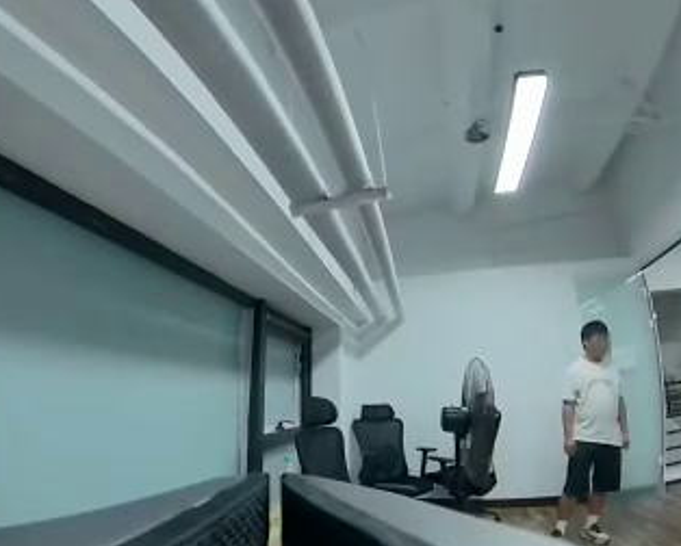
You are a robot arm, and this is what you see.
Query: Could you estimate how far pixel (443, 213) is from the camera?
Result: around 3.79 meters
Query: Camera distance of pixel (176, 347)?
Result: around 1.29 meters
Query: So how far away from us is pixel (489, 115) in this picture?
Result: around 2.60 meters
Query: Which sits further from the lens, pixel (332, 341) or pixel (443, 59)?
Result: pixel (332, 341)
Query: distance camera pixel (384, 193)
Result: around 1.28 meters
